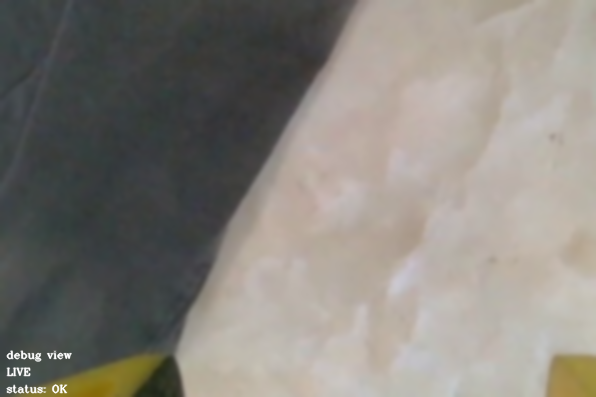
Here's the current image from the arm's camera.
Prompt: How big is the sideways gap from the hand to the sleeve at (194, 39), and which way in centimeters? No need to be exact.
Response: 5 cm to the left.

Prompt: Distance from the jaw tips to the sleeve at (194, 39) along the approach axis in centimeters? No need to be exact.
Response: 15 cm.

